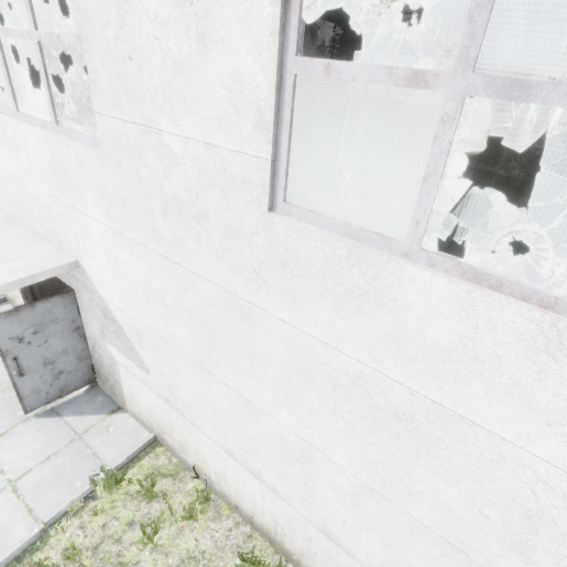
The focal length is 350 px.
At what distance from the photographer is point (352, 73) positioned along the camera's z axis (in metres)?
2.03

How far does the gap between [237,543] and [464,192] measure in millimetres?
16578

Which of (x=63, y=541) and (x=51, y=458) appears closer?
(x=63, y=541)

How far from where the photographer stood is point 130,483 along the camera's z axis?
583 centimetres

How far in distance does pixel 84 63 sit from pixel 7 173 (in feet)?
17.4

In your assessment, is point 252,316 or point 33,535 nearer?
point 252,316

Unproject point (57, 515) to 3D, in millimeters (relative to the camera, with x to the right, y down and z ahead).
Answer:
(-3172, 3256, 5318)

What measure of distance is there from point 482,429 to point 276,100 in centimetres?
267

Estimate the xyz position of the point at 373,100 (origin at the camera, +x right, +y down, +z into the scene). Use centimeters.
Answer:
(459, -928, 1712)

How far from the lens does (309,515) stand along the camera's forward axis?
4.27 metres

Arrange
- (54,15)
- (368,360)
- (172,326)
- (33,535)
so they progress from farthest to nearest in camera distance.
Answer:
(54,15), (33,535), (172,326), (368,360)

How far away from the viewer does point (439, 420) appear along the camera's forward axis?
2594mm

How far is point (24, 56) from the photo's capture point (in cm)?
830

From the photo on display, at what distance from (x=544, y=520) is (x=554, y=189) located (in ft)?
53.3

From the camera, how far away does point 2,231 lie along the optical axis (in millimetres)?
6060

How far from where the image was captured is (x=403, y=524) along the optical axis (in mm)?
3309

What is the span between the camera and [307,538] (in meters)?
4.52

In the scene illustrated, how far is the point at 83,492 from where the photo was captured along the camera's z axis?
5.55 m

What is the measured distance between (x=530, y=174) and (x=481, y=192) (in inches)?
77.9

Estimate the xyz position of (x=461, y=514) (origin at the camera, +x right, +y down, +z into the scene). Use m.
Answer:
(1.41, 1.81, 2.83)

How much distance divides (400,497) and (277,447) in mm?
1428

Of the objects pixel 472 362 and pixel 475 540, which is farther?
pixel 475 540

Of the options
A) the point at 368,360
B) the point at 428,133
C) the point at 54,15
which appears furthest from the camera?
the point at 428,133
